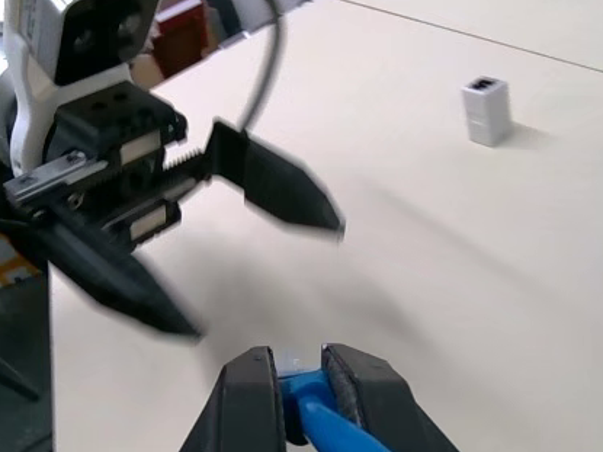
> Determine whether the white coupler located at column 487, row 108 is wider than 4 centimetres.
no
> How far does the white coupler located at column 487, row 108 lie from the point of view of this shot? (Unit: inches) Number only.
12.7
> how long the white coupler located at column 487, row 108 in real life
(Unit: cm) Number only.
3.9
